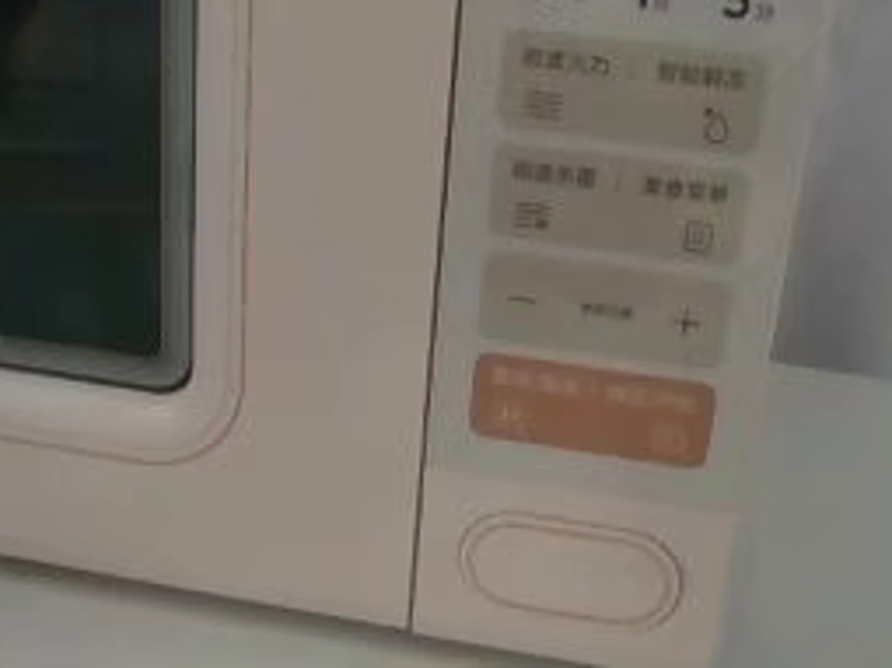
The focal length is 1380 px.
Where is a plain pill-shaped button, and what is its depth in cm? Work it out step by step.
Position in the image: (575, 564)
Edge pixels: (464, 554), (679, 587)
Size in pixels = sqrt((679 - 464)**2 + (587 - 554)**2) = 218 px
Real size ~ 5.6 cm
Distance from the camera = focal length * real size / size in pixels = 1380 * 5.6 / 218 = 35.4 cm
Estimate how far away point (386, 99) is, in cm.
32.1
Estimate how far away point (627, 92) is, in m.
0.31
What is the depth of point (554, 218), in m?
0.32
